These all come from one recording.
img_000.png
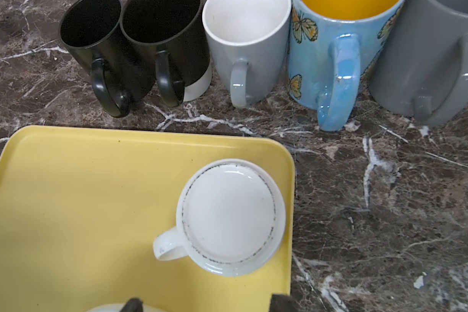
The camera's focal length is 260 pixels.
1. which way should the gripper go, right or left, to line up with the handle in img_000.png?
Right.
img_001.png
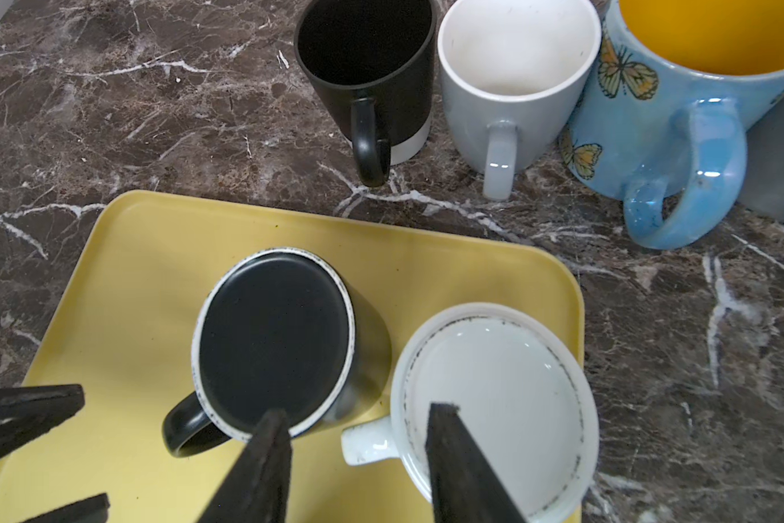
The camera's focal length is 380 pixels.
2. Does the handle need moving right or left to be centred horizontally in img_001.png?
Right.
